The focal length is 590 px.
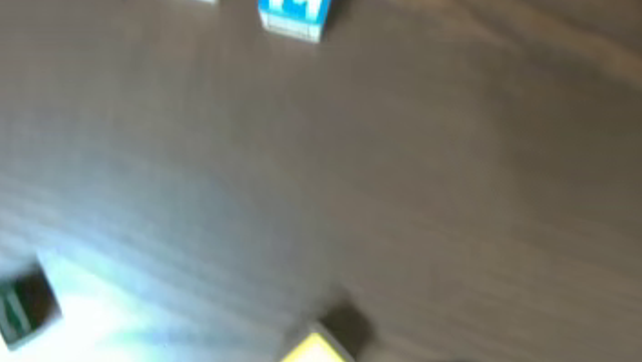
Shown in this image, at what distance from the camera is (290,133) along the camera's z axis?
0.29 meters

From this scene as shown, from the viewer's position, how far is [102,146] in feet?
0.94

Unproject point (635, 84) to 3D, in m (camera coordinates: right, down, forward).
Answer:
(0.157, -0.048, 0.294)

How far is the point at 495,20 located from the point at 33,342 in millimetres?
277

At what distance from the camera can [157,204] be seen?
0.946 feet

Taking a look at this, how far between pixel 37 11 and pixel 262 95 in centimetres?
11.7

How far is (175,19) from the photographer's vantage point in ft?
0.95

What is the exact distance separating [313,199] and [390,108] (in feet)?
0.19

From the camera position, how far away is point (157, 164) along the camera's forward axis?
288mm

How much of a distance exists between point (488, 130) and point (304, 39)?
0.10 meters

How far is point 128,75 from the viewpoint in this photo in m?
0.29

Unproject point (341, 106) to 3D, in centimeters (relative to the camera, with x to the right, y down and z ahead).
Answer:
(1.0, -3.6, 29.0)

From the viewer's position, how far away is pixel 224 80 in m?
0.29

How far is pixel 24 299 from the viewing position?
0.29 metres

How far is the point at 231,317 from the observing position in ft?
0.95

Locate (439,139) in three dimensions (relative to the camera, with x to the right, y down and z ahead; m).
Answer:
(0.058, -0.021, 0.292)

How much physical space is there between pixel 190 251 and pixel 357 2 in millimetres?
147

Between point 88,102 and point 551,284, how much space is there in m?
0.25
